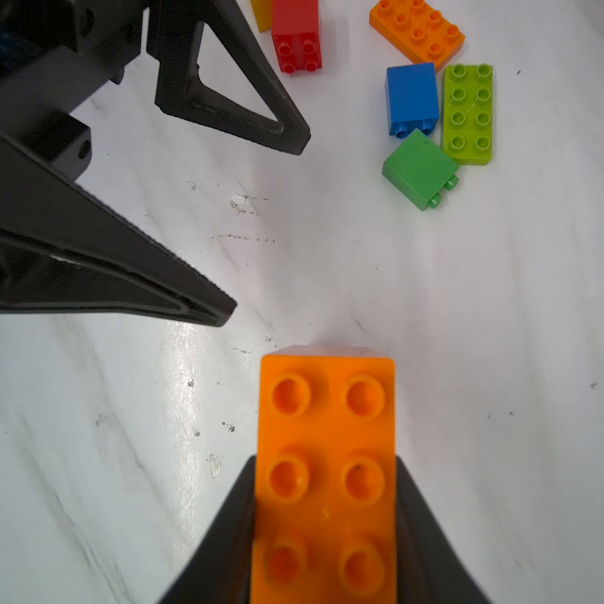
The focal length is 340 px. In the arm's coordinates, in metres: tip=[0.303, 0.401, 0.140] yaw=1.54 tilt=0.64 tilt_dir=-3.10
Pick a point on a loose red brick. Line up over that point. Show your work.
Loose red brick: at (296, 36)
Where the gripper would land: (324, 482)
Offset right in the picture ≈ -0.024 m
Offset up in the picture ≈ 0.223 m
Picture right, in the arm's axes = (cos(yaw), sin(yaw)) = (cos(1.54), sin(1.54)) = (0.031, 1.000)
Picture up, in the arm's axes = (-sin(yaw), cos(yaw)) = (-1.000, 0.031)
Move = offset right × picture right + offset up × picture up = -0.024 × (0.031, 1.000) + 0.223 × (-1.000, 0.031) = (-0.224, -0.017) m
Goal = tip + move = (0.303, 0.401) + (-0.224, -0.017) = (0.079, 0.384) m
Distance to move = √((-0.224)² + (-0.017)²) = 0.225 m
Lined up before moving (within 0.02 m)? 0.225 ≥ 0.02, so no
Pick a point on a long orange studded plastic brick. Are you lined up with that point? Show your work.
Long orange studded plastic brick: at (326, 444)
Where the gripper would land: (324, 482)
Offset right in the picture ≈ 0.002 m
Offset up in the picture ≈ 0.016 m
Picture right, in the arm's axes = (cos(yaw), sin(yaw)) = (cos(1.54), sin(1.54)) = (0.031, 1.000)
Picture up, in the arm's axes = (-sin(yaw), cos(yaw)) = (-1.000, 0.031)
Move = offset right × picture right + offset up × picture up = 0.002 × (0.031, 1.000) + 0.016 × (-1.000, 0.031) = (-0.016, 0.002) m
Goal = tip + move = (0.303, 0.401) + (-0.016, 0.002) = (0.287, 0.403) m
Distance to move = √((-0.016)² + 0.002²) = 0.016 m
Lined up (within 0.02 m)? 0.016 < 0.02, so yes
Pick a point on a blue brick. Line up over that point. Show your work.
Blue brick: at (412, 96)
Where the gripper would land: (324, 482)
Offset right in the picture ≈ 0.052 m
Offset up in the picture ≈ 0.189 m
Picture right, in the arm's axes = (cos(yaw), sin(yaw)) = (cos(1.54), sin(1.54)) = (0.031, 1.000)
Picture up, in the arm's axes = (-sin(yaw), cos(yaw)) = (-1.000, 0.031)
Move = offset right × picture right + offset up × picture up = 0.052 × (0.031, 1.000) + 0.189 × (-1.000, 0.031) = (-0.187, 0.058) m
Goal = tip + move = (0.303, 0.401) + (-0.187, 0.058) = (0.116, 0.459) m
Distance to move = √((-0.187)² + 0.058²) = 0.196 m
Lined up before moving (within 0.02 m)? 0.196 ≥ 0.02, so no
